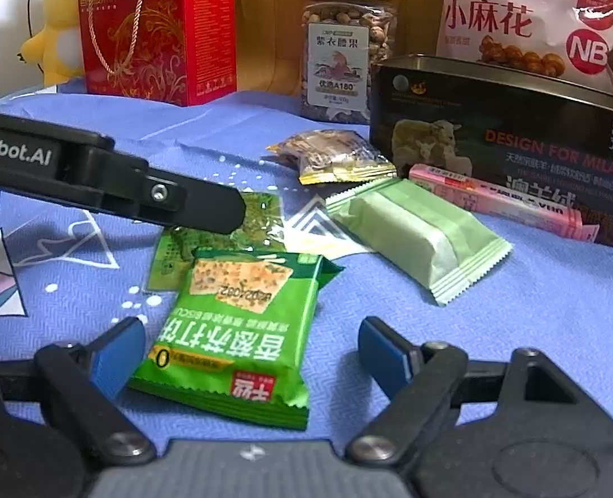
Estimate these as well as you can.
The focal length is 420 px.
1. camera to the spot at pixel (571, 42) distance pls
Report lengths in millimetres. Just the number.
286
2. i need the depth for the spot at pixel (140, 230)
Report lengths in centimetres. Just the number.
23
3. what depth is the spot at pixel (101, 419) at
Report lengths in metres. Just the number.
0.06
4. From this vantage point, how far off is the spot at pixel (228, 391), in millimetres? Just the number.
131
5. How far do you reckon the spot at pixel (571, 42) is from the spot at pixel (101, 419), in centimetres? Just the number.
41
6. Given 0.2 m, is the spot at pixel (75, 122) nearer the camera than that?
No
